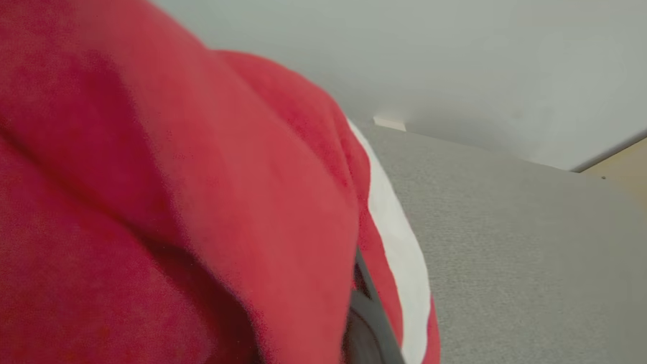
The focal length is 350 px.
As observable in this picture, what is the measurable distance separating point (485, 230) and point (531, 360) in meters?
0.103

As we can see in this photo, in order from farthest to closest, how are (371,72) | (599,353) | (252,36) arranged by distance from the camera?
1. (371,72)
2. (252,36)
3. (599,353)

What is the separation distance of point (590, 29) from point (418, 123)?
26.4 centimetres

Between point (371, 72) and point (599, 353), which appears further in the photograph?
point (371, 72)

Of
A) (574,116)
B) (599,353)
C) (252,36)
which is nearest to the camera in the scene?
(599,353)

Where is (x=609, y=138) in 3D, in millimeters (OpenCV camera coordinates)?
(553, -87, 661)

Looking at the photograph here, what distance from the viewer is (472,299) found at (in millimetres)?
227

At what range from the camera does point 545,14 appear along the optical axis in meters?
0.455

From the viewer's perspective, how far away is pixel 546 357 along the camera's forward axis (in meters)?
0.220

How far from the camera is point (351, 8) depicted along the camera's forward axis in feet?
1.411

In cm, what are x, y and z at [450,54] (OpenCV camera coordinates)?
(17.5, -17.5, 49.7)

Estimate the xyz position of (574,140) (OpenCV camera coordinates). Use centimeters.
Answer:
(48.3, -8.1, 66.5)

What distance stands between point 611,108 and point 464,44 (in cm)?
33.9

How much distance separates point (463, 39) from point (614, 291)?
13.80 inches

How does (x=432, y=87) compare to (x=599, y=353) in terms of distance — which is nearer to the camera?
(x=599, y=353)

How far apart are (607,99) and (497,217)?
1.526 feet

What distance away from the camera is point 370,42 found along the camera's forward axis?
472 mm

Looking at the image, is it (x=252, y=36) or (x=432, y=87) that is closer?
(x=252, y=36)

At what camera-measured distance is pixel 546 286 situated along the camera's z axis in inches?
10.40

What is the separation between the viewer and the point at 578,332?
0.246 meters

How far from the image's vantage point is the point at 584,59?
0.519 meters

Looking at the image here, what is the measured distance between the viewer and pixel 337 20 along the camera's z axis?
1.444ft

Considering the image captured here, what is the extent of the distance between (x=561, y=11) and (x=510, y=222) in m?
0.327
